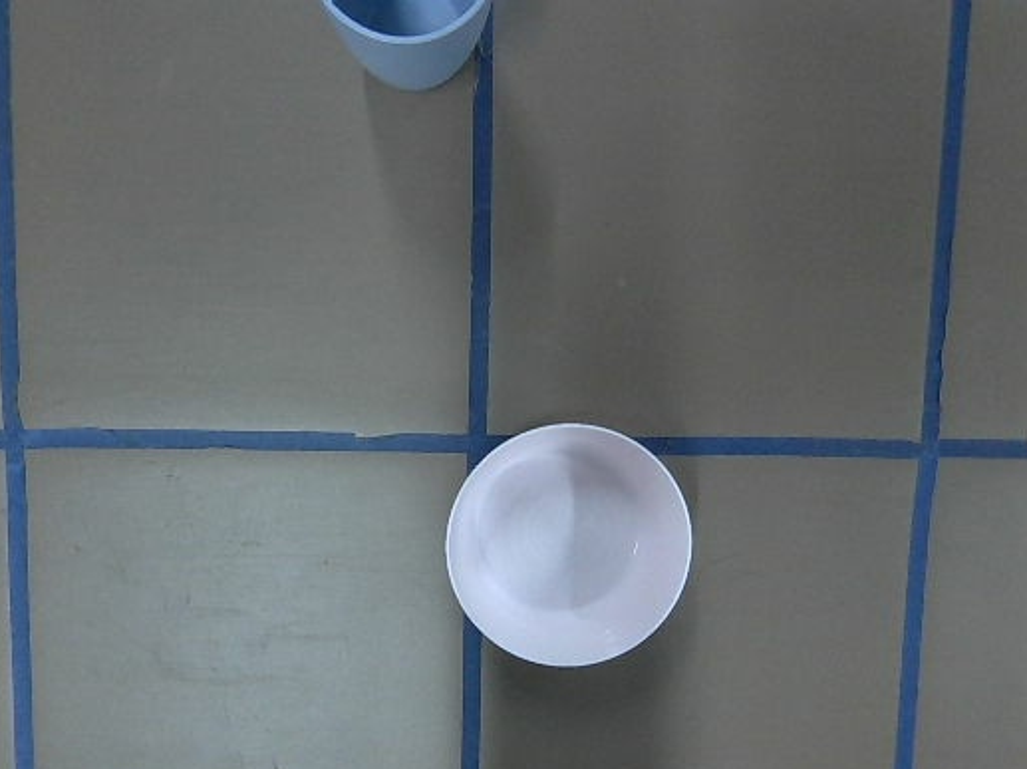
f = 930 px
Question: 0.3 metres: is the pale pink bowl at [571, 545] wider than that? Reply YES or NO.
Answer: NO

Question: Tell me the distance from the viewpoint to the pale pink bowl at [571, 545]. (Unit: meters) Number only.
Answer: 0.487

